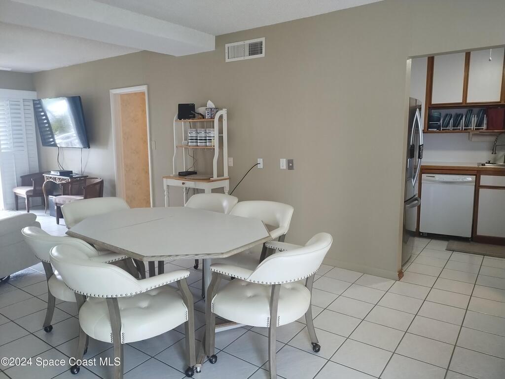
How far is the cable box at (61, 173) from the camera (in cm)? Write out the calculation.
Endpoints: (49, 172), (73, 173)
True size ≈ 42.6 cm
Size in pixels = √((73 − 49)² + (173 − 172)²) = 24 px
Focal length ≈ 360 px
Depth = focal length × true size ÷ size in pixels = 360 × 42.6 ÷ 24 = 639.0 cm
